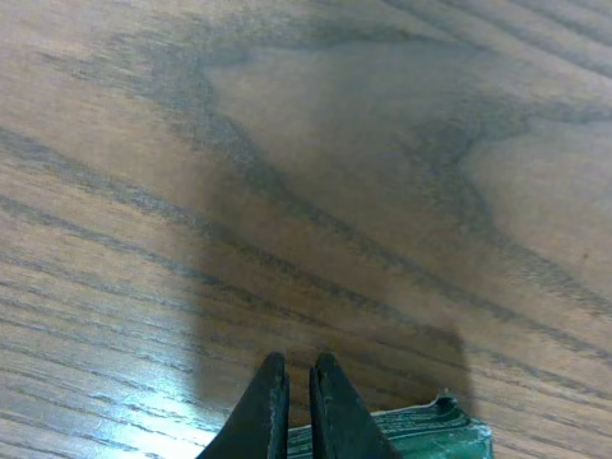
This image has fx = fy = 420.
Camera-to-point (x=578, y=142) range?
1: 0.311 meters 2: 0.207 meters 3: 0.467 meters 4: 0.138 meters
4: 0.138 meters
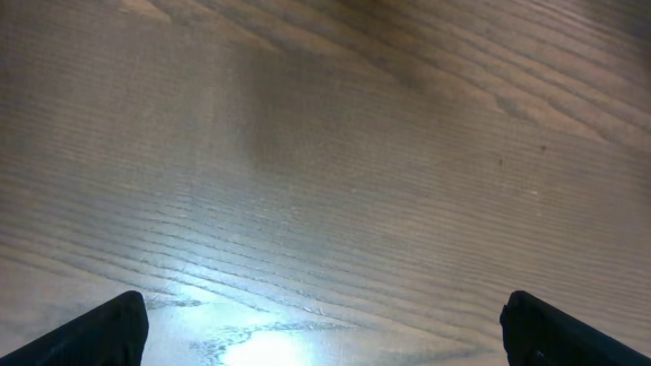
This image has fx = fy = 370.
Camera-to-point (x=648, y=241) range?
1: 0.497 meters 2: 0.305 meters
2: 0.305 meters
